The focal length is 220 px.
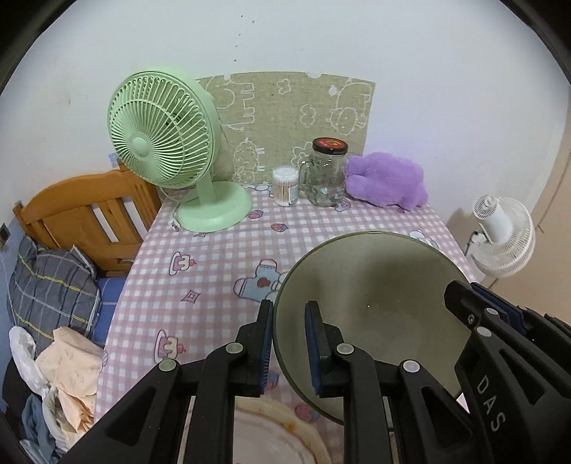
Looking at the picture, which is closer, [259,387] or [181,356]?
[259,387]

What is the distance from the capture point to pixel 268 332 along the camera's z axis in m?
0.095

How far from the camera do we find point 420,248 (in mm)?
132

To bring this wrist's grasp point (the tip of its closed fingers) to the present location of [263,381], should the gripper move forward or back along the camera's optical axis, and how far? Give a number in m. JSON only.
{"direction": "back", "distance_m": 0.062}

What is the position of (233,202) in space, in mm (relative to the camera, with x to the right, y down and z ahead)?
(-115, -99, 446)

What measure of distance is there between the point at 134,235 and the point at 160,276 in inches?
15.60

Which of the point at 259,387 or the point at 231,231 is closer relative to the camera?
the point at 259,387

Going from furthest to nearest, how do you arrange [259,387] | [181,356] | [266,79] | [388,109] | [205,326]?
[388,109] > [266,79] > [205,326] > [181,356] > [259,387]

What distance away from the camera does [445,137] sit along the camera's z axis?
1.417 feet

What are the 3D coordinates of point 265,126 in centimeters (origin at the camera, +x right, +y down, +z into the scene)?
(-5.0, -27.4, 43.1)

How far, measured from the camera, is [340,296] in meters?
0.144

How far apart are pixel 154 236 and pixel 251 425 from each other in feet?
1.306

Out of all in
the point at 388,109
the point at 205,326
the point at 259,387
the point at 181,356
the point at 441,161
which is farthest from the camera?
the point at 441,161

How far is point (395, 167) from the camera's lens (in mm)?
436

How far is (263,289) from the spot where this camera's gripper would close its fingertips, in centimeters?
20.6

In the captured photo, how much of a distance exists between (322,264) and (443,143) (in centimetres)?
59.6

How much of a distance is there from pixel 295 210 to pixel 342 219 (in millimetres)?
102

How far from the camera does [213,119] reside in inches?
9.41

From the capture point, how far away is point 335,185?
0.431m

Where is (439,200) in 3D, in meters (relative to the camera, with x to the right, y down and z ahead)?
(0.506, -0.166, 0.592)

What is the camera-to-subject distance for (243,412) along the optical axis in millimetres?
170

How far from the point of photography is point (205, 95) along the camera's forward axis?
0.213 m

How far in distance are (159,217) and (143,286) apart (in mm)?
192

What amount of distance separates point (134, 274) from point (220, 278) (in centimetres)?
17.9

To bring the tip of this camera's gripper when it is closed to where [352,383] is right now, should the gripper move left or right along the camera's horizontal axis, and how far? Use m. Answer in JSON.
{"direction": "right", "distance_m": 0.021}

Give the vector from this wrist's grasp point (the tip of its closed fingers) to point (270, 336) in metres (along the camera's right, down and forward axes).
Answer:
(-0.008, 0.005, -0.036)

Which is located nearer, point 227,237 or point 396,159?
point 227,237
